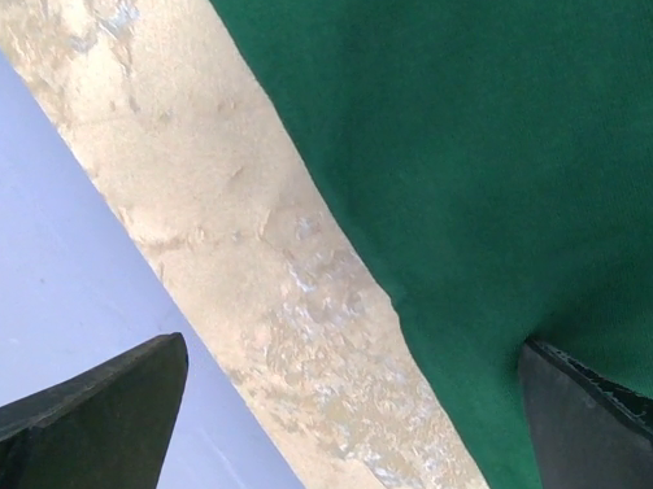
The garment at (600, 119) within 180 millimeters of the fingers' ends?

Yes.

